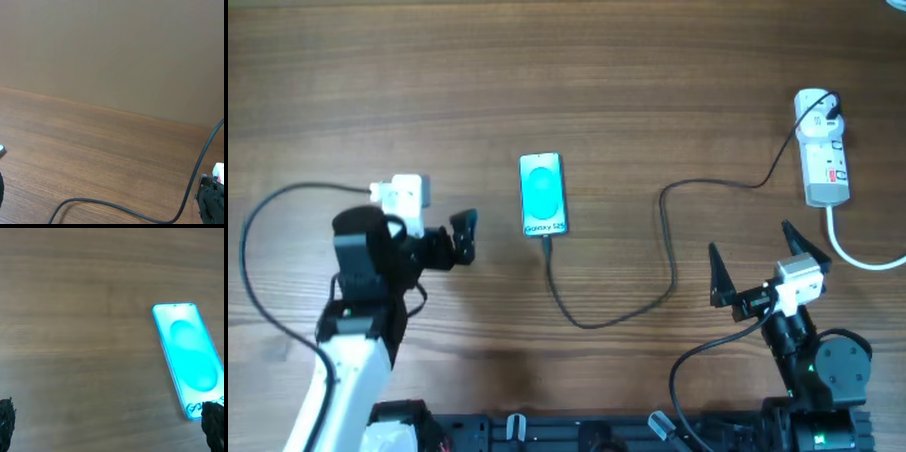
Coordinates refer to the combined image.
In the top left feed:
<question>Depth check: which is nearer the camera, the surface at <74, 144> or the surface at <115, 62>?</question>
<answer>The surface at <74, 144></answer>
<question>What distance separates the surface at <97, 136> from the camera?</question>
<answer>48.7 cm</answer>
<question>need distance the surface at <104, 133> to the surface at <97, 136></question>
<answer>2.5 cm</answer>
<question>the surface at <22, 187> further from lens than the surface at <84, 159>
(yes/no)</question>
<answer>No</answer>
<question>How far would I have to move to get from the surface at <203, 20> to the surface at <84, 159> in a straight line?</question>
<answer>43.7 cm</answer>
